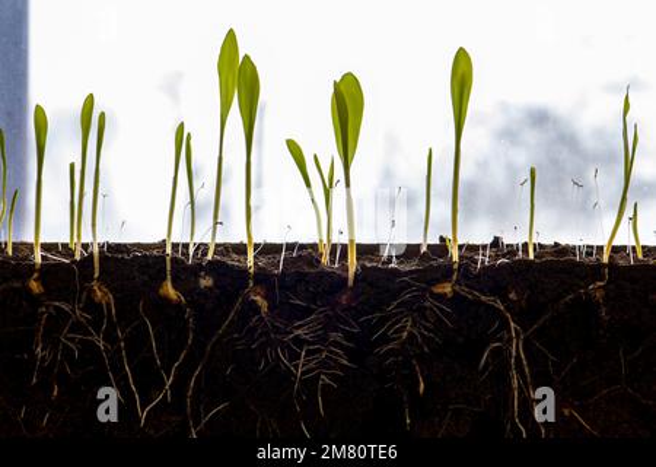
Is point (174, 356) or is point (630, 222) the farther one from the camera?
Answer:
Point (630, 222).
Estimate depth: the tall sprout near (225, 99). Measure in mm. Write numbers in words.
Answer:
Four hundred sixty-two millimetres.
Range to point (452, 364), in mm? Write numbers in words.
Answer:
Four hundred twenty-six millimetres.
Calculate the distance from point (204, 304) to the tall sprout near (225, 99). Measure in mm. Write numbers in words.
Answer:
Ninety-nine millimetres.
